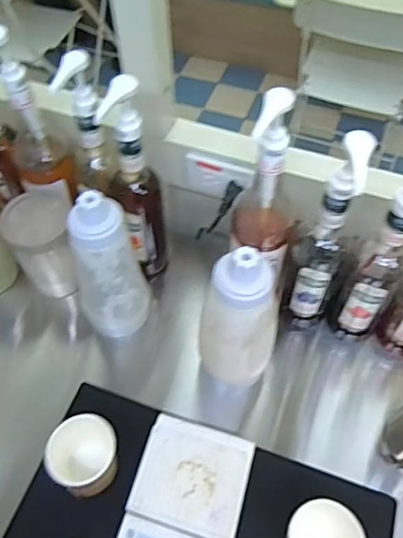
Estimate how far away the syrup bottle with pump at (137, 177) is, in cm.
74.5
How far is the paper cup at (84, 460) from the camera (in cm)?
64.7
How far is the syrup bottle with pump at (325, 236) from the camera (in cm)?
68.8
